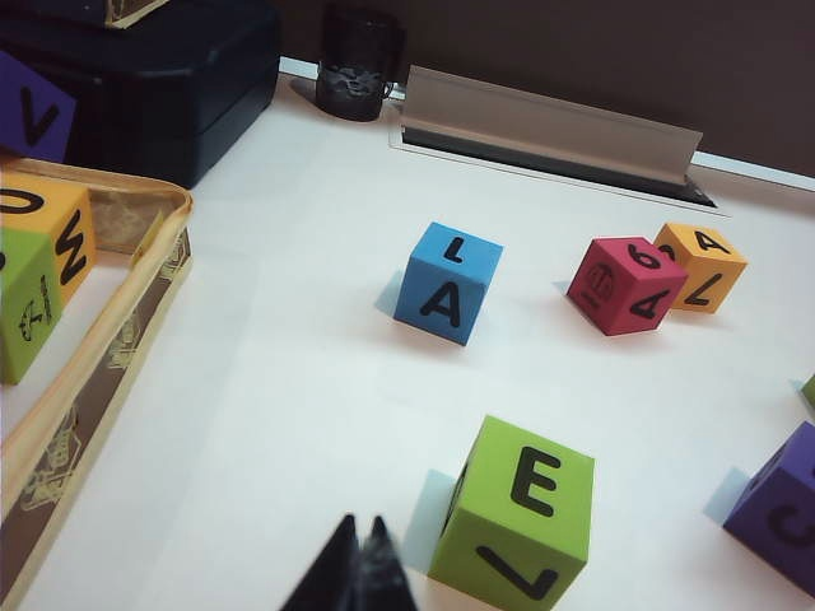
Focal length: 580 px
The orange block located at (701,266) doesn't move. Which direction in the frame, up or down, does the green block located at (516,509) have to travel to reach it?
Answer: up
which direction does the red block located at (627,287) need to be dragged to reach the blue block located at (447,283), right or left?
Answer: left
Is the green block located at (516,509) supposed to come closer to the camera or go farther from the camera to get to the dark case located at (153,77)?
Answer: farther
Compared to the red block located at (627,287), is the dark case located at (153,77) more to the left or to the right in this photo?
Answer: left
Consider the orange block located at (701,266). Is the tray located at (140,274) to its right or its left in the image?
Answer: left
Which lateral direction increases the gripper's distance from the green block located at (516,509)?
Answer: left
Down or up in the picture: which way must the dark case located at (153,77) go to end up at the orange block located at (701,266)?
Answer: down
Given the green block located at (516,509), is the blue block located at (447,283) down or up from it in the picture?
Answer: up
